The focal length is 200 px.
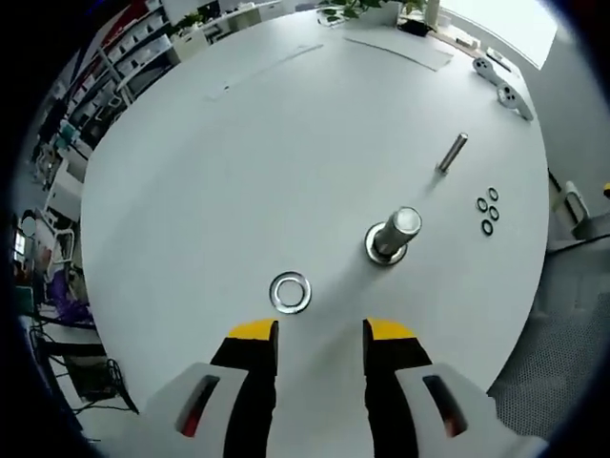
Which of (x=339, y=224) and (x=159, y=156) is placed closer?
(x=339, y=224)

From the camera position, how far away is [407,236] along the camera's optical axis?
10.9 centimetres

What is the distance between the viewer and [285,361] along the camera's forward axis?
0.147 metres

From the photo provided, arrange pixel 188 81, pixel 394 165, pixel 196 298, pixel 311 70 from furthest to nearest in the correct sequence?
pixel 188 81 > pixel 311 70 > pixel 394 165 > pixel 196 298

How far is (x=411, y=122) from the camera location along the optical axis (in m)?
0.218

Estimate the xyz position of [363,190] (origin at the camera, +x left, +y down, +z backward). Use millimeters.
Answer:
(-45, -41, -190)

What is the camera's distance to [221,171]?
0.213m

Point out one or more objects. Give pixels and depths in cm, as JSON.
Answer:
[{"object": "stubby silver threaded stud", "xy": [393, 237], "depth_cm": 11.8}, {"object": "round white table", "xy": [239, 143], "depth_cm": 22.5}]

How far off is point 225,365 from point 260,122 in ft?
0.876

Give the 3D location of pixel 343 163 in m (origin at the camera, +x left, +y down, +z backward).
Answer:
(-0.028, -0.072, -0.202)

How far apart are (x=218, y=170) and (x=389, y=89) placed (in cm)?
27.8

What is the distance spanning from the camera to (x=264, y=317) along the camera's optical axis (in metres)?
0.160

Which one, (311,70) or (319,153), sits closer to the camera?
(319,153)

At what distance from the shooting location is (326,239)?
7.01 inches

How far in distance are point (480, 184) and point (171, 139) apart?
1.539ft

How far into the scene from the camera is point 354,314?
0.156 meters

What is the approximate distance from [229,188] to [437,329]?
0.833 feet

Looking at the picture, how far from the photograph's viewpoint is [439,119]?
8.64 inches
